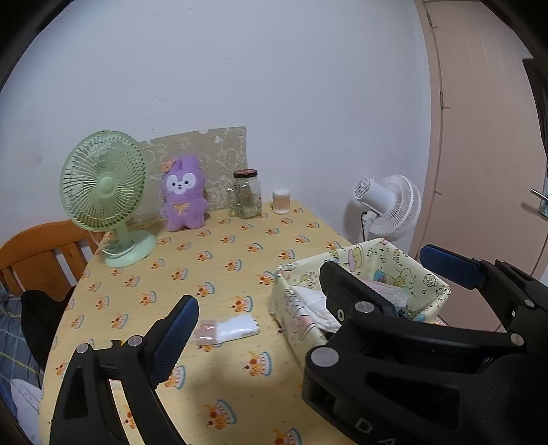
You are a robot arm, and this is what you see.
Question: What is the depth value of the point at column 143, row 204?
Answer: Looks like 0.606 meters.

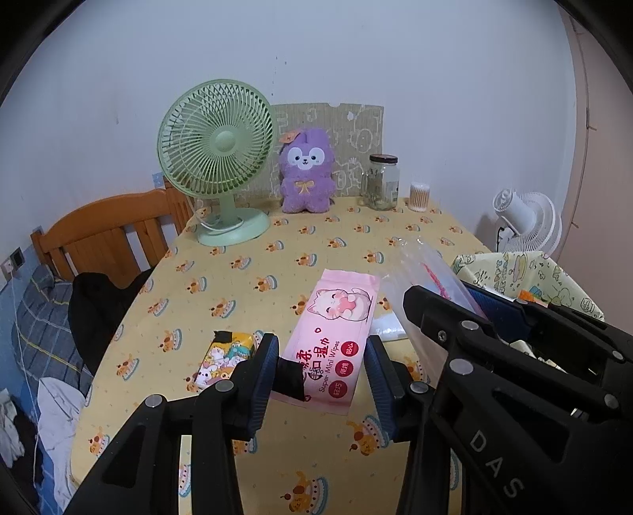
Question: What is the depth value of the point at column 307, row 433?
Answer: Looks like 0.189 meters.

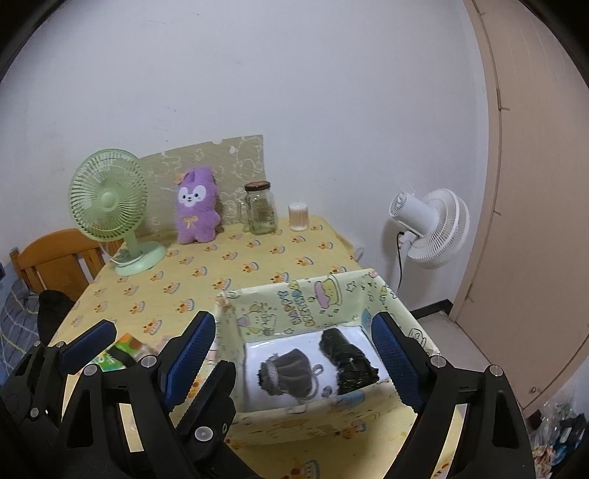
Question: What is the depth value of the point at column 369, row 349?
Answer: Looks like 0.272 meters.

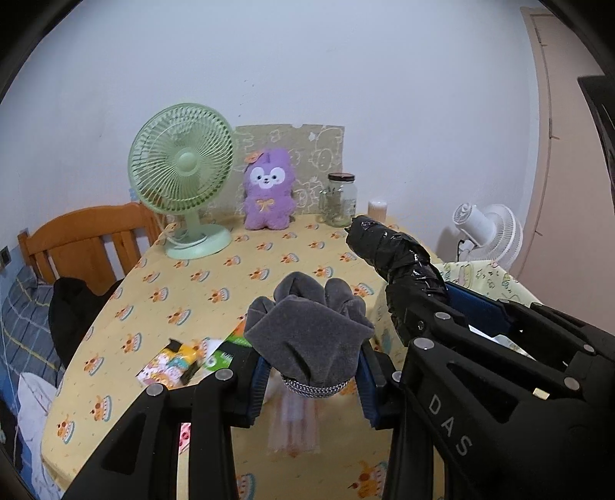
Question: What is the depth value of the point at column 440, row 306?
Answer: Looks like 0.099 meters.

